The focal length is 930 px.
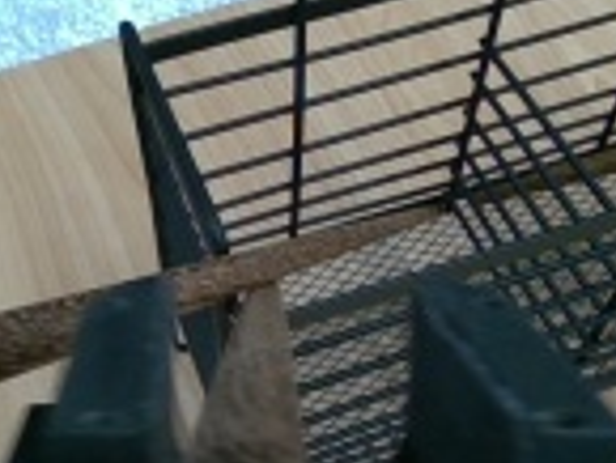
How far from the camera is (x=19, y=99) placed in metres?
0.39

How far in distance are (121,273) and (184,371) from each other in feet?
0.16

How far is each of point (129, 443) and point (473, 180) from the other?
26.1cm

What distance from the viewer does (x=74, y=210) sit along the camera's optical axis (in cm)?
35.1

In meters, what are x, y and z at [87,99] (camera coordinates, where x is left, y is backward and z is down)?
(0.093, -0.385, -0.055)

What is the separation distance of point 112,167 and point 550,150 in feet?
0.54

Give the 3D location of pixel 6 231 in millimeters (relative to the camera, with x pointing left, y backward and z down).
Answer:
(116, -345, 0)

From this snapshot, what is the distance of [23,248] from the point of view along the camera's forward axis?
13.37 inches

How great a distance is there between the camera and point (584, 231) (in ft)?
0.62

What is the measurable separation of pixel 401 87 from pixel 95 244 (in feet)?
0.47

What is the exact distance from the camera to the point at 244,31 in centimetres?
22.3

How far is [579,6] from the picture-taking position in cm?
42.1

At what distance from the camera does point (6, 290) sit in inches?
12.92

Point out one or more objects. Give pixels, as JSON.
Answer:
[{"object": "long stick", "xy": [367, 239]}]

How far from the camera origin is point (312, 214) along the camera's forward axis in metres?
0.35
